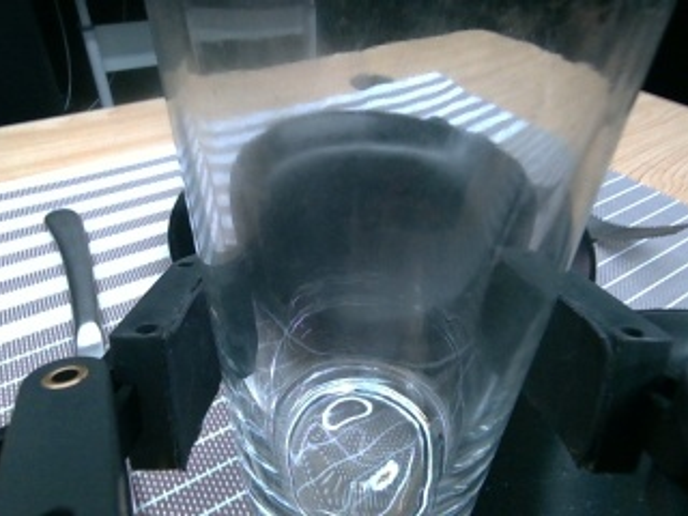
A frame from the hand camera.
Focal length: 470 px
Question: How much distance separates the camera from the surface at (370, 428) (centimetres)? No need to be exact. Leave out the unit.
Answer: 8

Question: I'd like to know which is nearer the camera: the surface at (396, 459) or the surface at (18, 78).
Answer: surface at (396, 459)

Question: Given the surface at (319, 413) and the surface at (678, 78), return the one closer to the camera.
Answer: surface at (319, 413)

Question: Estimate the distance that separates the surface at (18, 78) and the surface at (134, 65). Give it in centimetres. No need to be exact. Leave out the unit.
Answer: 38

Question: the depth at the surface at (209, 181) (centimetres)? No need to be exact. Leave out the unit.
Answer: 6

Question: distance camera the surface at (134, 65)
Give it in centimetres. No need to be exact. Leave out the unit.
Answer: 156

